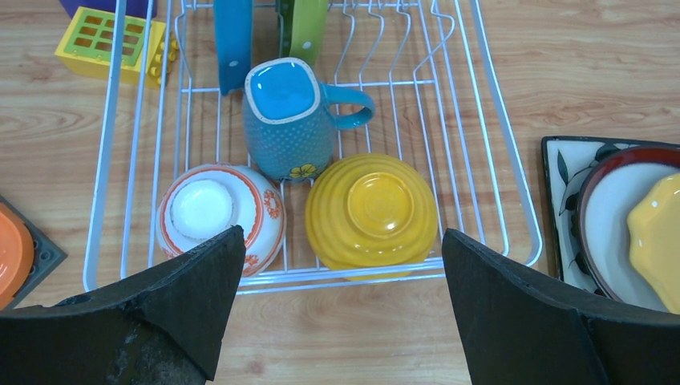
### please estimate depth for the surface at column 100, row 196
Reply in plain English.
The surface at column 100, row 196 lies at roughly 9.3 in from the camera.

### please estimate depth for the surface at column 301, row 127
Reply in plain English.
The surface at column 301, row 127 lies at roughly 9.6 in from the camera.

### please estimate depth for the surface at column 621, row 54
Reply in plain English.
The surface at column 621, row 54 lies at roughly 17.4 in from the camera.

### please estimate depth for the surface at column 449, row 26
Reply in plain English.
The surface at column 449, row 26 lies at roughly 17.1 in from the camera.

